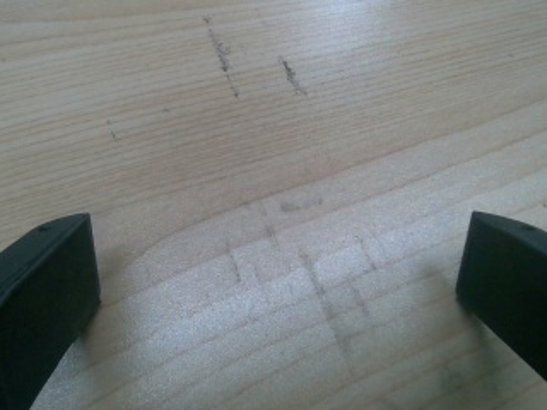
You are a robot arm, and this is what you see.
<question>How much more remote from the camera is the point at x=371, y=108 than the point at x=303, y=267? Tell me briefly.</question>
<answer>Something like 2.6 centimeters.</answer>
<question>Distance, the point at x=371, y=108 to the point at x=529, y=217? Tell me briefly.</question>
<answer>Just about 5.6 centimeters.</answer>
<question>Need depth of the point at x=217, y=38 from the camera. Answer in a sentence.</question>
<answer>Its depth is about 13.7 centimeters.</answer>
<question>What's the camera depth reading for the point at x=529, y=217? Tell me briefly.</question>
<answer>11.4 centimeters or so.</answer>
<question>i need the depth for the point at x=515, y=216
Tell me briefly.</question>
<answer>11.4 centimeters or so.</answer>
